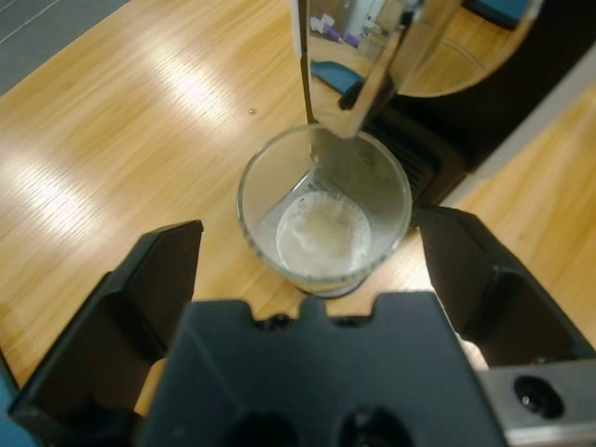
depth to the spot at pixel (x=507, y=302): 7.4 cm
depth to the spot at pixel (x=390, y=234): 11.8 cm
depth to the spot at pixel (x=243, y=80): 26.9 cm
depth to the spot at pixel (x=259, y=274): 21.4 cm
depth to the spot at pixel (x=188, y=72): 27.4 cm
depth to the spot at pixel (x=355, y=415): 4.0 cm
